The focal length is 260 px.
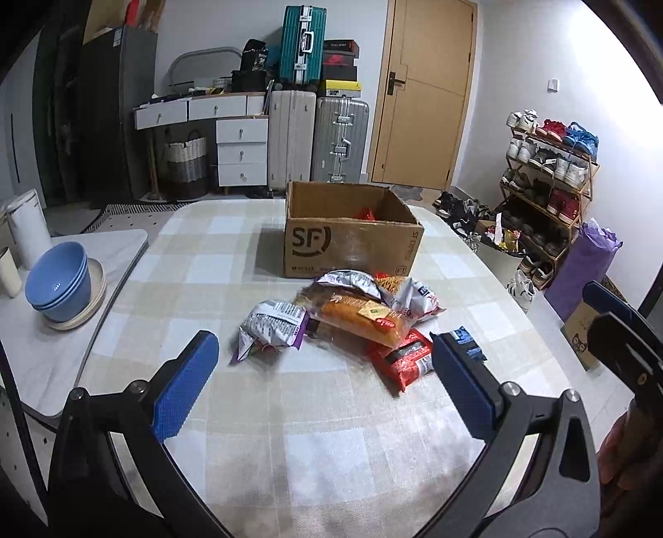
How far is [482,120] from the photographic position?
8.267 feet

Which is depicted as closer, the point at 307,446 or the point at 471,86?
the point at 307,446

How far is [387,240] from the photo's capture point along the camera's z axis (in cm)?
41.9

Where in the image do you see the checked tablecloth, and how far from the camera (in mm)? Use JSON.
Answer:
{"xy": [248, 257], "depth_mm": 490}

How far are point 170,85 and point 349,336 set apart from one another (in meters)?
2.578

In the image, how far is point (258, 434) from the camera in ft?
0.730

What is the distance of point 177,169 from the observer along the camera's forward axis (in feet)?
5.820

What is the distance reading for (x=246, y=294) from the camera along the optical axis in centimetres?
40.6

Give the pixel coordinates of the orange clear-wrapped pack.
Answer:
[356, 317]

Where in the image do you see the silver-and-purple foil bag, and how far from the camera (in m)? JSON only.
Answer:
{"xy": [271, 327], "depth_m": 0.310}

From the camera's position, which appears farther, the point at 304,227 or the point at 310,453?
the point at 304,227

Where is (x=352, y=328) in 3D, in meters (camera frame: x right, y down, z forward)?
(0.032, 0.084, 0.328)

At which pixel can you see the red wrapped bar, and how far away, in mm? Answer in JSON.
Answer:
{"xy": [404, 358], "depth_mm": 304}

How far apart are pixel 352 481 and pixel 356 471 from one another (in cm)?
1.3

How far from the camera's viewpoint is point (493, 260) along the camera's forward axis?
1243 mm

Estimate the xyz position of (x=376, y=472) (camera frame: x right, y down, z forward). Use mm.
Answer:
(50, 216, 196)

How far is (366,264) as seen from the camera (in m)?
0.448

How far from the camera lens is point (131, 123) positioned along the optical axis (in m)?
1.378

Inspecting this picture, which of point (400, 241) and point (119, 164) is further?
point (119, 164)

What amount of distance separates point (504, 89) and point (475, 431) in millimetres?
3553

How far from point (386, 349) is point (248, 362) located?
0.180 meters
